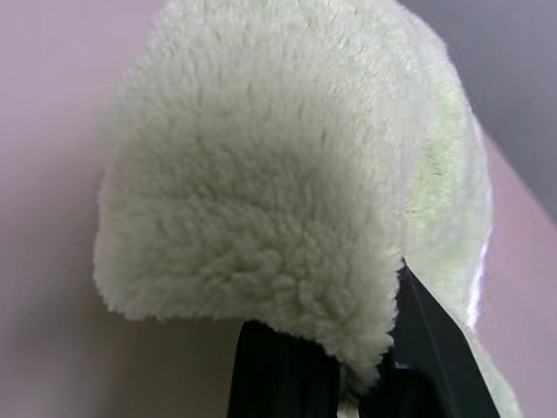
**Now determine: pixel (67, 359) or pixel (414, 281), which is farther from the camera?**
pixel (67, 359)

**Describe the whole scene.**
A piece of fluffy, pale cream-green fabric fills the middle of the view, held by black gripper fingers at the bottom. Behind it is a plain pinkish surface, with a grey area in the upper right corner.

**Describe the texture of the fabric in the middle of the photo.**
Soft, fluffy and fleecy

**How far back from the lens is the fluffy towel located at (264, 194) (centimetres)?**
5.6

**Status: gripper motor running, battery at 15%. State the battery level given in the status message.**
The battery level is 15%.

